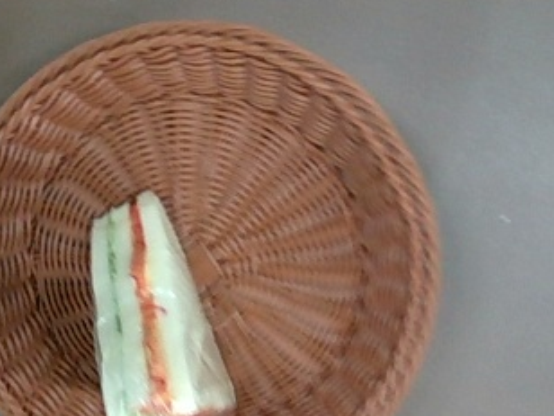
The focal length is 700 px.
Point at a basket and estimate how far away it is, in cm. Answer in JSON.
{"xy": [328, 204], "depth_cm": 43.8}
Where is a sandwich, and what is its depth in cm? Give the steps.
Location: (157, 319)
Endpoints: (96, 339), (199, 302)
Apparent size = sqrt((199 - 96)**2 + (339 - 302)**2) = 109 px
True size ~ 6.4 cm
Depth = focal length * true size / apparent size = 700 * 6.4 / 109 = 41.1 cm
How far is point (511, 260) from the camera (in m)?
0.454
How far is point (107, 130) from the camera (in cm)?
44.0
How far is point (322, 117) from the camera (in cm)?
40.7
